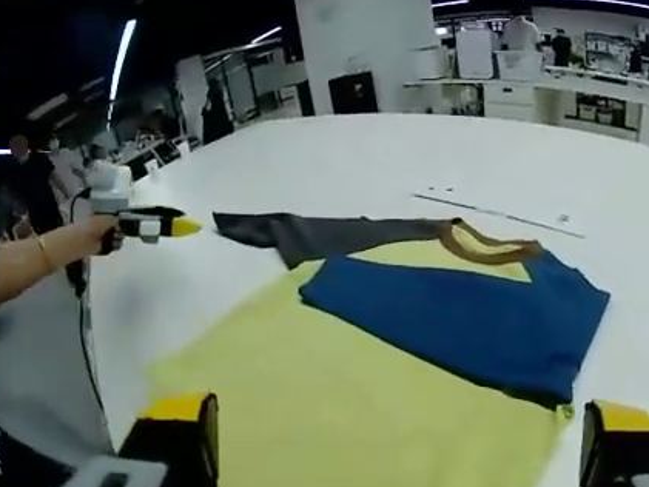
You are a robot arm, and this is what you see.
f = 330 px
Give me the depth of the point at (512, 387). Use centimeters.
20.3 centimetres
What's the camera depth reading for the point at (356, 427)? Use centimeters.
22.2 centimetres
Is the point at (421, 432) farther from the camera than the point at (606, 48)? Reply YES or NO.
NO
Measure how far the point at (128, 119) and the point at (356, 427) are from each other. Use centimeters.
607.2 centimetres
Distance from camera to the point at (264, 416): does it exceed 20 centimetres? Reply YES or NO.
YES
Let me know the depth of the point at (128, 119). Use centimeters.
462.8 centimetres
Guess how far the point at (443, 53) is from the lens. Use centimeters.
214.7 centimetres
